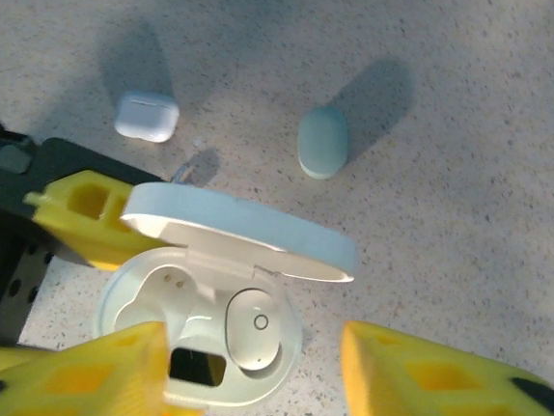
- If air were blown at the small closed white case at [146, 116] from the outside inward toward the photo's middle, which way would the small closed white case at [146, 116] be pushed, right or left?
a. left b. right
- b.
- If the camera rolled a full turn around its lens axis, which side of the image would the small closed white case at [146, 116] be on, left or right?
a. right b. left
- b.
